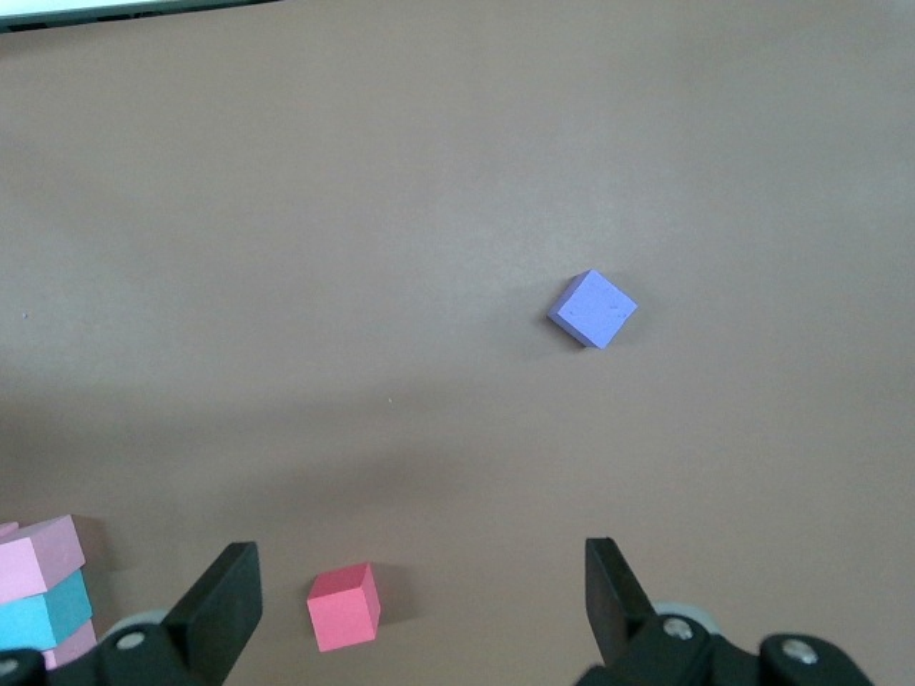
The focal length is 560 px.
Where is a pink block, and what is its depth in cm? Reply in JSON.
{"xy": [345, 608], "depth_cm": 57.4}
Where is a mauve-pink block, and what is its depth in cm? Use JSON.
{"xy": [75, 643], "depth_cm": 59.3}
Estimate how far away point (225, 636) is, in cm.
12.6
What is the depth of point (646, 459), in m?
0.63
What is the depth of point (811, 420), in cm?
63.2
